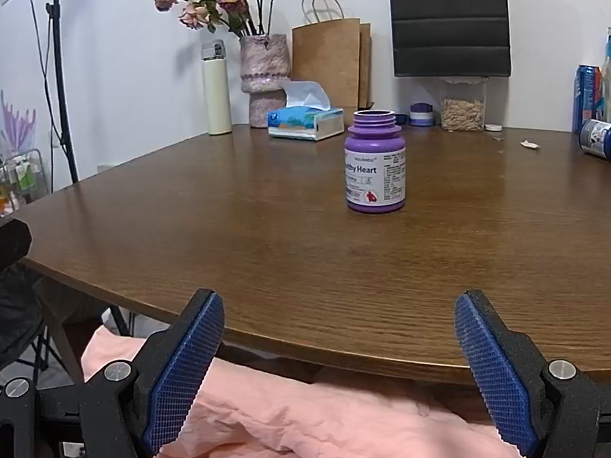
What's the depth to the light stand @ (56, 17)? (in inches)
30.5 inches from the camera.
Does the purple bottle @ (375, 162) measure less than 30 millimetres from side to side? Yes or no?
no
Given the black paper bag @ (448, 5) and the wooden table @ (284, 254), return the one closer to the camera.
The wooden table is the nearer one.
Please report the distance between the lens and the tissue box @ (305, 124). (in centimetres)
73.8 centimetres.
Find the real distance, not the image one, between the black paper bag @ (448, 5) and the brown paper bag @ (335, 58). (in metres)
The distance is about 0.292 metres.
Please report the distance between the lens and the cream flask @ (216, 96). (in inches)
Its depth is about 34.1 inches.
